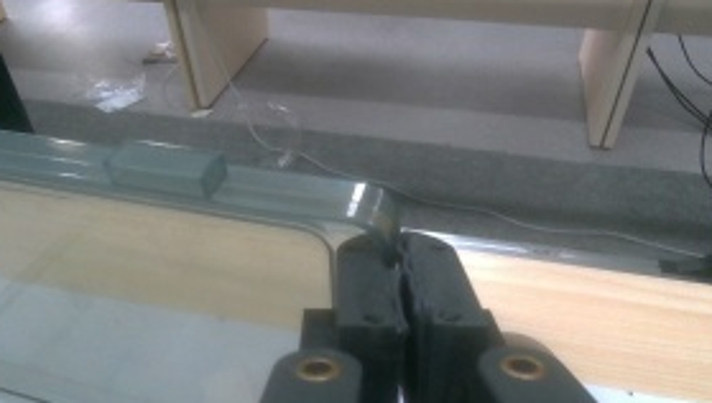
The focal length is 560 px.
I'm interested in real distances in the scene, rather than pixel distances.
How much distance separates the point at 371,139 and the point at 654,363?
1.382 metres

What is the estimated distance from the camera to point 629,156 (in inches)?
61.58

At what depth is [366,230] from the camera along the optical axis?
0.102 m

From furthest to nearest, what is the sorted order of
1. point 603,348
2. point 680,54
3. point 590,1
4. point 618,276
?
point 680,54, point 590,1, point 618,276, point 603,348

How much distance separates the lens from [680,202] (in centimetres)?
140.9

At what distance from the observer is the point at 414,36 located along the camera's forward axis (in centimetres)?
221.8

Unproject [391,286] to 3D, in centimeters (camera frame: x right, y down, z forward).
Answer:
(0.6, 1.3, 8.7)

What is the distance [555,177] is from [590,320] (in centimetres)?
125.7

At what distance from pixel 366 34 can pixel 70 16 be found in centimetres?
130.3

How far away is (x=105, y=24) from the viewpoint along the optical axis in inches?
92.44

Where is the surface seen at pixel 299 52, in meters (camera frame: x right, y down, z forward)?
(-0.212, -0.557, 2.124)

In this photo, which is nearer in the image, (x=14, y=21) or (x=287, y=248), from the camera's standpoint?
(x=287, y=248)

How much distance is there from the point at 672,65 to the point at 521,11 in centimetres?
83.3

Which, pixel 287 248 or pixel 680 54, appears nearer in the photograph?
pixel 287 248

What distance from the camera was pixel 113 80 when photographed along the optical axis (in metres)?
1.956

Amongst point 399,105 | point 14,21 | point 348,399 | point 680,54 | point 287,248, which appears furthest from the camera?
point 14,21

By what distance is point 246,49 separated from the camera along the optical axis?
6.649 ft

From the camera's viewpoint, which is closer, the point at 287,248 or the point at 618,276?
the point at 287,248

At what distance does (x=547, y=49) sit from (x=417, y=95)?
607 millimetres

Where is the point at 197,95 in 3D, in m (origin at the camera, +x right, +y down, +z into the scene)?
(-0.498, -0.331, 1.761)

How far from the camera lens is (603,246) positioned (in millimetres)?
1306

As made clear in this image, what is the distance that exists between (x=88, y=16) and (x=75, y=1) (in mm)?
227

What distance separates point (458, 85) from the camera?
1.918 metres
